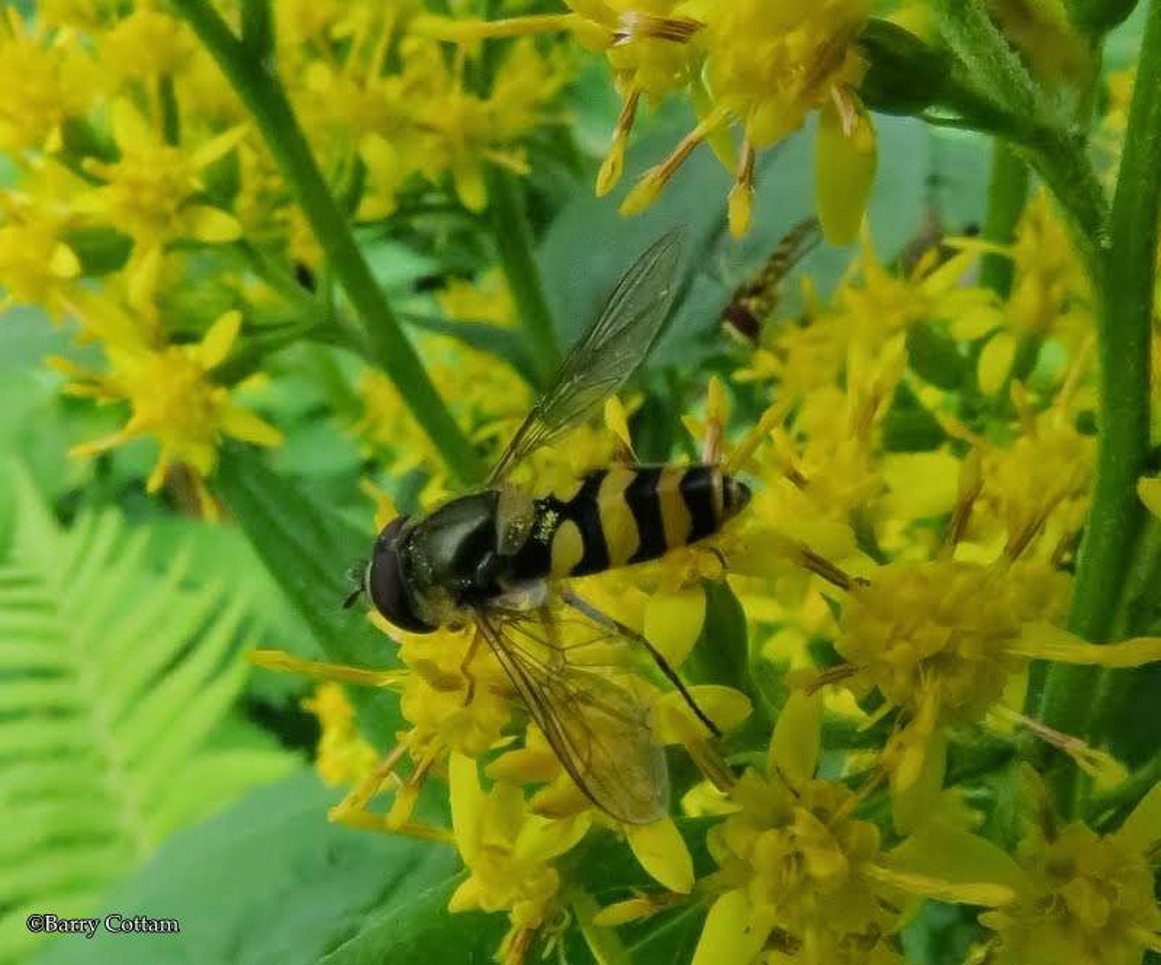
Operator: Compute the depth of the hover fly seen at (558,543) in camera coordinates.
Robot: 6.0 centimeters
